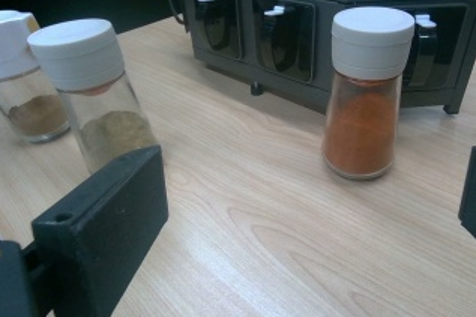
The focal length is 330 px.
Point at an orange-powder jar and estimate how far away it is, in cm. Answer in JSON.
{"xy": [364, 92], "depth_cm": 24.9}
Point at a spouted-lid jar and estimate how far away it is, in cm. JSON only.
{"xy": [12, 69], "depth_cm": 32.2}
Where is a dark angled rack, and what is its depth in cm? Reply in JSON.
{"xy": [326, 8], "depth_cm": 30.7}
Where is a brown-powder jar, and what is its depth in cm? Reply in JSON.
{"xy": [93, 92], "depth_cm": 25.6}
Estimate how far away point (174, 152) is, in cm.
34.8
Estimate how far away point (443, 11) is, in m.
0.298
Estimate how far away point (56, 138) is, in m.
0.380
